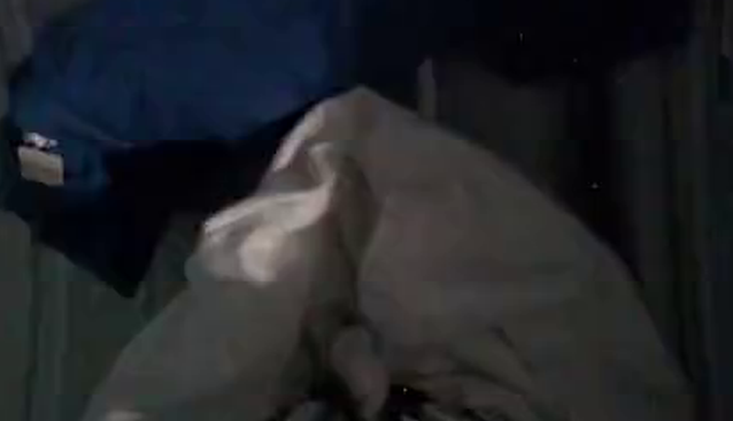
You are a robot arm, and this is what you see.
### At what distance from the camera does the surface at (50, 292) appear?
The camera is 32.1 centimetres from the surface at (50, 292).

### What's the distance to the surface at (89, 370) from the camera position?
About 32.0 centimetres.

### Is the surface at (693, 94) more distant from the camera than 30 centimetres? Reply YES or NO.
NO

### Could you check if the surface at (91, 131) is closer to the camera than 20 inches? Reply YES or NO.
YES

